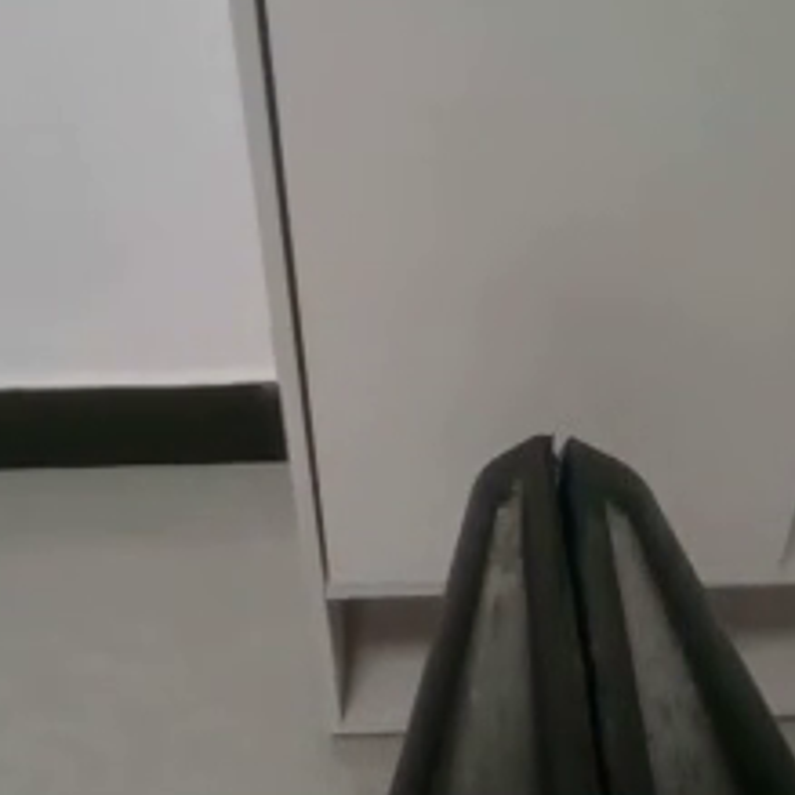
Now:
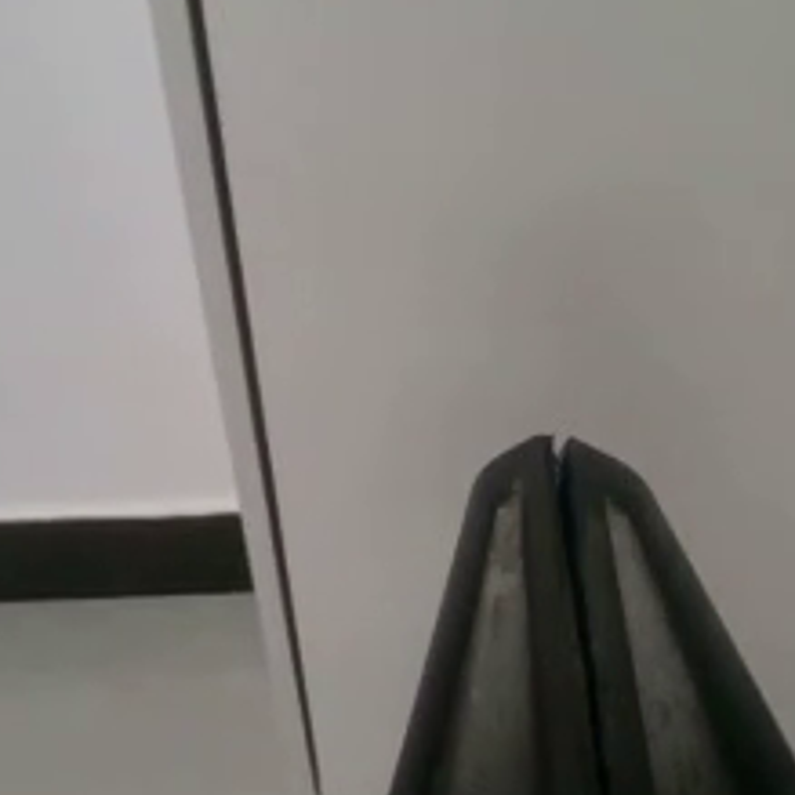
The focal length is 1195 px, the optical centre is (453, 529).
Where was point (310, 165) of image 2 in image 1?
out of view
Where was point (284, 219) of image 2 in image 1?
[322, 20]
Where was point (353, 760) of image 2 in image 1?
[365, 534]
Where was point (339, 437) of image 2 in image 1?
[360, 216]
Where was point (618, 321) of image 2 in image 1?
[580, 115]
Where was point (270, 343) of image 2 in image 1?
[308, 128]
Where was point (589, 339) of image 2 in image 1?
[557, 130]
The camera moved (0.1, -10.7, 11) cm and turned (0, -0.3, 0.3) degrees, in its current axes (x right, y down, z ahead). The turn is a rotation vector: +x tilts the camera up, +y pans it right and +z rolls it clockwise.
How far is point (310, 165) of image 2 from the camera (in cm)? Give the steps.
Same point in image 1: out of view, so can't triangulate
Estimated depth ≈ 34.8 cm
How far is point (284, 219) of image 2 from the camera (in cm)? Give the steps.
Same point in image 1: (322, 20)
Lens distortion: small
Corrected for the turn = (322, 20) rotated by (0, 0.3, -0.3) degrees = (326, 21)
Shift in y = 21 - 219 = -198 px
Pixels from centre = 21 - 529 = -508 px
Depth = (focal length × move down - pixels from centre × move ahead) / shift = (1195 × (-10.7) - (-508) × 11) / (-198) = (-12786.5 - (-5588)) / (-198) = -7198.5 / (-198) = 36.4 cm
